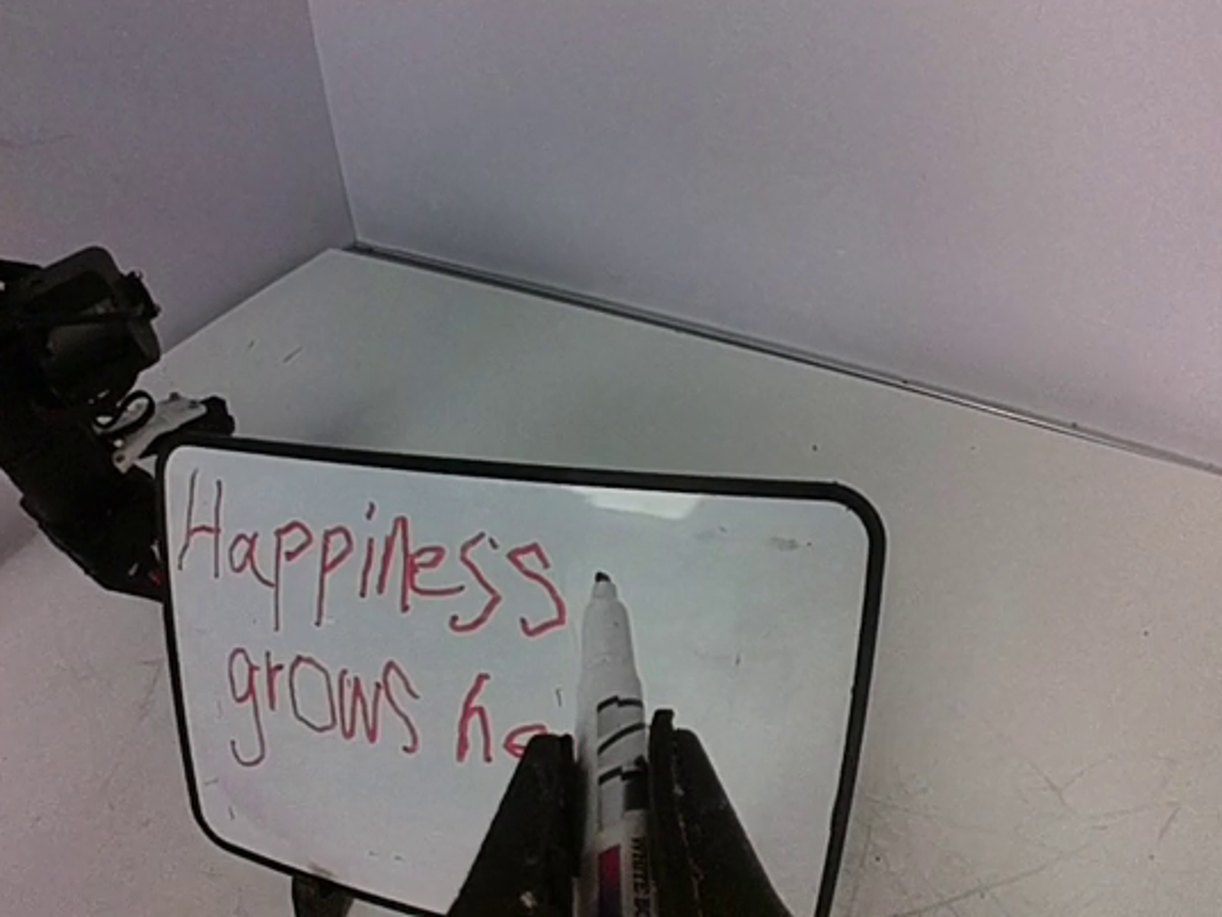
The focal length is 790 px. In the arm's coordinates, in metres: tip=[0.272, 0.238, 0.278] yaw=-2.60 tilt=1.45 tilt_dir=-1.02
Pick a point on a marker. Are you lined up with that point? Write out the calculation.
Marker: at (612, 733)
Going straight down, the gripper lands: below the image
Gap right in the image ≈ -0.001 m
Gap up in the image ≈ 0.001 m
Image right, in the arm's axes = (cos(yaw), sin(yaw)) = (cos(-2.60), sin(-2.60)) = (-0.857, -0.516)
Image up, in the arm's axes = (-sin(yaw), cos(yaw)) = (0.516, -0.857)
Move = gap right * image right + gap up * image up = -0.001 * (-0.857, -0.516) + 0.001 * (0.516, -0.857) = (0.001, 0.000) m
Target = tip + move = (0.272, 0.238) + (0.001, 0.000) = (0.273, 0.238) m
Distance to move = sqrt(0.001^2 + 0.000^2) = 0.001 m
Lined up (within 0.02 m)? 0.001 < 0.02, so yes
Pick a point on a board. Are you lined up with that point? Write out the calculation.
Board: at (375, 610)
Going straight down, the gripper lands: below the image
Gap right in the image ≈ -0.100 m
Gap up in the image ≈ 0.136 m
Image right, in the arm's axes = (cos(yaw), sin(yaw)) = (cos(-2.60), sin(-2.60)) = (-0.857, -0.516)
Image up, in the arm's axes = (-sin(yaw), cos(yaw)) = (0.516, -0.857)
Move = gap right * image right + gap up * image up = -0.100 * (-0.857, -0.516) + 0.136 * (0.516, -0.857) = (0.156, -0.065) m
Target = tip + move = (0.272, 0.238) + (0.156, -0.065) = (0.428, 0.173) m
Distance to move = sqrt(0.156^2 + (-0.065)^2) = 0.169 m
Lined up (within 0.02 m)? 0.169 >= 0.02, so no
